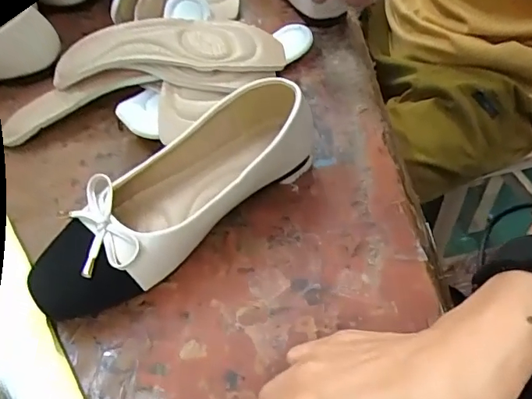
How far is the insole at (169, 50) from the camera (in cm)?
48.2
